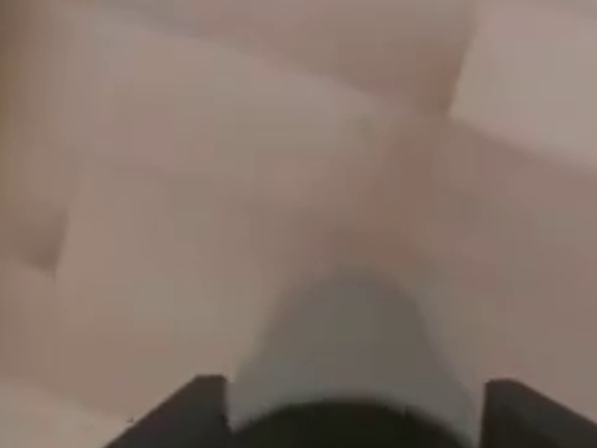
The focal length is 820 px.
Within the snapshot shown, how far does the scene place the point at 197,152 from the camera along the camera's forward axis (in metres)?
0.286

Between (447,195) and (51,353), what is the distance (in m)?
0.156

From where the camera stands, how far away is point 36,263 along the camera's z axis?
298mm

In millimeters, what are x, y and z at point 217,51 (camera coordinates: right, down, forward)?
(-27, -57, 279)

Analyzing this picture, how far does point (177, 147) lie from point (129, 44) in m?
0.038

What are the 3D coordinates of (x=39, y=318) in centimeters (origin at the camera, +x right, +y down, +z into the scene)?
(-9.6, 3.5, 30.2)

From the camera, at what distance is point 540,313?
0.946 feet

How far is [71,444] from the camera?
12.23 inches

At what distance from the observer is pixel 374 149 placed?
0.924ft

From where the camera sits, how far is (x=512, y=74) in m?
0.274

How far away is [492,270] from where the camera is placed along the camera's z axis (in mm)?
287

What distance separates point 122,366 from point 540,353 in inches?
5.99

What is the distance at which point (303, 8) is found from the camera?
27.5 centimetres

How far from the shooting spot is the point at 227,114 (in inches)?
11.14

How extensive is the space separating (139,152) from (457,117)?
0.358 feet

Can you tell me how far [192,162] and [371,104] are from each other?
0.211 ft

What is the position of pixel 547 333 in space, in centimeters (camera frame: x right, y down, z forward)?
(8.8, 3.9, 28.9)

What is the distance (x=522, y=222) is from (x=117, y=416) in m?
0.164
